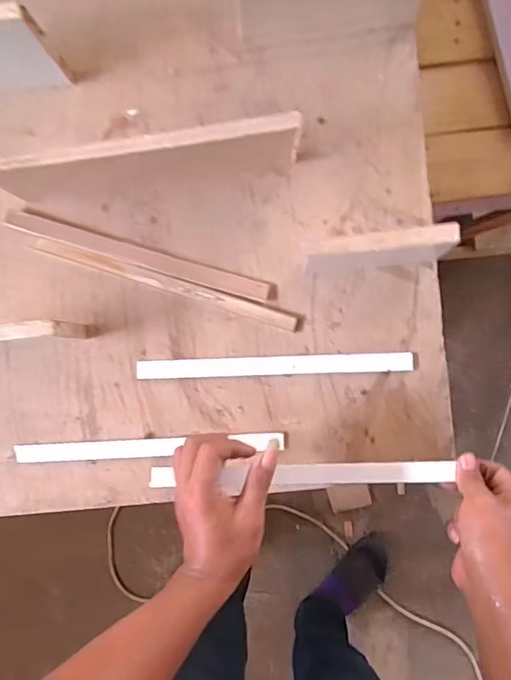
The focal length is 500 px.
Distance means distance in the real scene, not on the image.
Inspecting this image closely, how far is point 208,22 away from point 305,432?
468 millimetres

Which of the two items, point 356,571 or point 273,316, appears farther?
point 356,571

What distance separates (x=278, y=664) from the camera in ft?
3.912

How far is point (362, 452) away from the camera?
1.863 ft

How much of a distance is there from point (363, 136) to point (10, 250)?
16.52 inches

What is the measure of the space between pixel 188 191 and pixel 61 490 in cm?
37.7

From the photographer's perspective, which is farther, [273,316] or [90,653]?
[273,316]

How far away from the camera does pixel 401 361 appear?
56.5cm

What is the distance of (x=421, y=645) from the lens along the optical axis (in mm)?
1179

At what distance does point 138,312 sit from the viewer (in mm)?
582

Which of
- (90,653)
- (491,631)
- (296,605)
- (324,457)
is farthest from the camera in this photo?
(296,605)

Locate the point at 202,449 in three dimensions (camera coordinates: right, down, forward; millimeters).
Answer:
(-47, 98, 440)

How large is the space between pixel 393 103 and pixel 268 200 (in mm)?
172

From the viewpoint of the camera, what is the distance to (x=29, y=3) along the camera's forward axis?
0.578 m

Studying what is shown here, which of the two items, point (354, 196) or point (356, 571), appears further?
point (356, 571)

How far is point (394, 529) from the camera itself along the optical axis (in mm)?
1231

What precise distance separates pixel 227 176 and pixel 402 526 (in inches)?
39.16

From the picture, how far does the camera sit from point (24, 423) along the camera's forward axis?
22.74 inches

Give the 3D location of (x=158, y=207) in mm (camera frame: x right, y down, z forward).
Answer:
(-111, -150, 587)

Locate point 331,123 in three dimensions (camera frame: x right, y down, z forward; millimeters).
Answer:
(84, -239, 583)

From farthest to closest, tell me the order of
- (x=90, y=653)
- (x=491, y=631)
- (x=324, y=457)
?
(x=324, y=457), (x=491, y=631), (x=90, y=653)

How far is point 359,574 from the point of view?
1.238 metres

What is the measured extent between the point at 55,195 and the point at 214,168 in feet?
0.607
